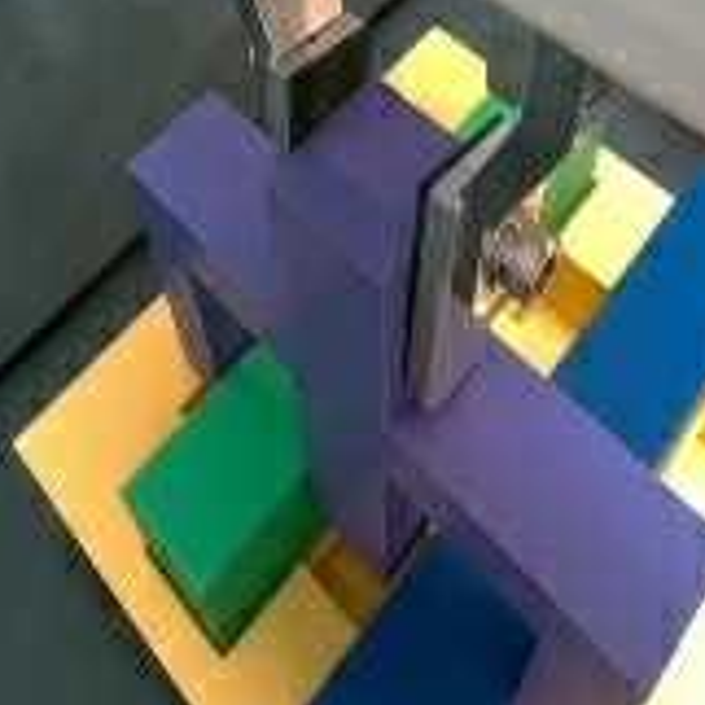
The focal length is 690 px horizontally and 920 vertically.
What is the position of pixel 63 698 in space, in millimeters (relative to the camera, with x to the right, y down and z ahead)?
(-109, 98, 247)

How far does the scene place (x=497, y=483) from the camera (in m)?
0.139

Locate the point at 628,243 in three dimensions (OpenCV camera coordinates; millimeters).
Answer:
(105, -31, 268)

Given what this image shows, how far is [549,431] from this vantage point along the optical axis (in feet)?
0.471

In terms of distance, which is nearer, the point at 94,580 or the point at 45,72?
the point at 94,580

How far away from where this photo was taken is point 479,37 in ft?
1.354

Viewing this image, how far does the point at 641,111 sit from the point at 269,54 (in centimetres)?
30.6

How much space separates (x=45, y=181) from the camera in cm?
31.8

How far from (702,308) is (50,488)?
218 mm

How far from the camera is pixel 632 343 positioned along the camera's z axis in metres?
0.215

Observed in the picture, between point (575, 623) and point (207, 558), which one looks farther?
point (207, 558)

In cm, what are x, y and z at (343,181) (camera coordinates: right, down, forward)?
(-0.2, -2.4, 13.2)

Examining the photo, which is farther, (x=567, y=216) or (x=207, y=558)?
(x=567, y=216)

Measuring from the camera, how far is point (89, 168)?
32.8 cm

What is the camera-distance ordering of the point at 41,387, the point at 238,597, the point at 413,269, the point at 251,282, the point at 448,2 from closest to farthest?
the point at 413,269
the point at 251,282
the point at 238,597
the point at 41,387
the point at 448,2

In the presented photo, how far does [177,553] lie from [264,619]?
0.115 feet

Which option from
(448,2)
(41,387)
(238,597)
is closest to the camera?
(238,597)

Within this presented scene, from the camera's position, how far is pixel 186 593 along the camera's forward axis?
196 millimetres

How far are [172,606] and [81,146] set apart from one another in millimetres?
191

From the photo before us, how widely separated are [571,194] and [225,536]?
0.164 m

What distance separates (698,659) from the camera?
197mm

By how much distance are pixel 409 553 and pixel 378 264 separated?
10.9cm

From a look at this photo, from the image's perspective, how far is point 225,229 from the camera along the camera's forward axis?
17.5cm
